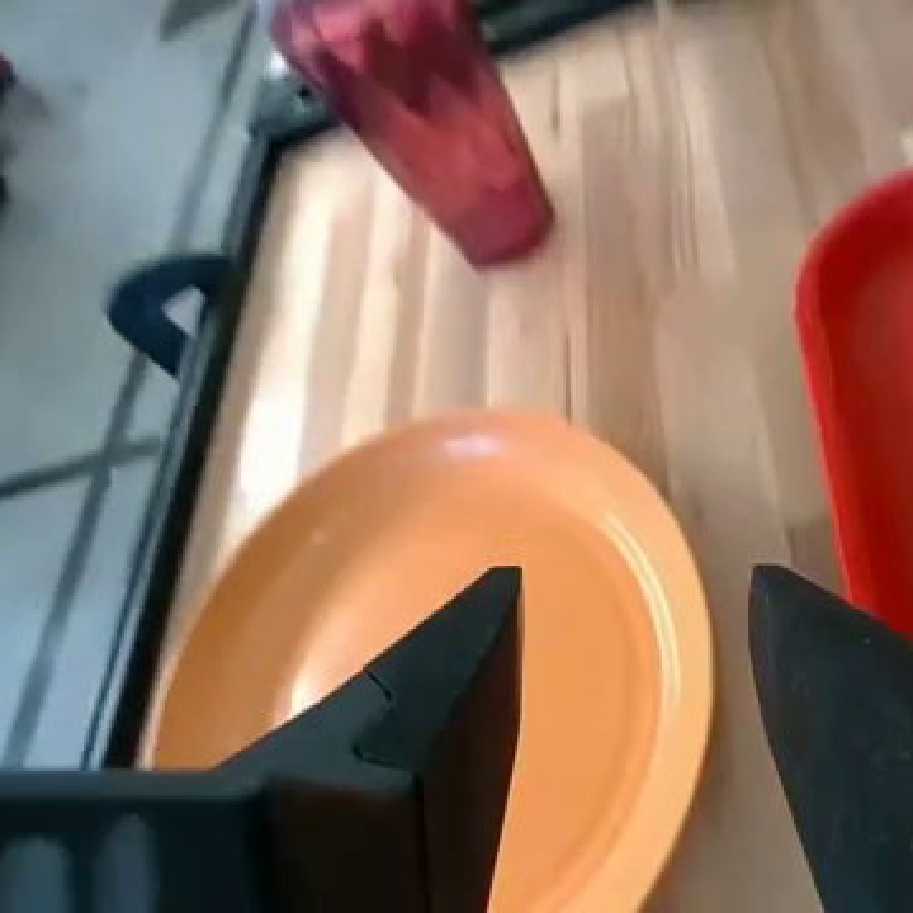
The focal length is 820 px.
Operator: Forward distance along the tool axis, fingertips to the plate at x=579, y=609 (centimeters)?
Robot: The plate at x=579, y=609 is 20.5 centimeters ahead.
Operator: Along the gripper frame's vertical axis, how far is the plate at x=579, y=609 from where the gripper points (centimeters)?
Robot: It's 11.9 centimeters down in the gripper's frame.
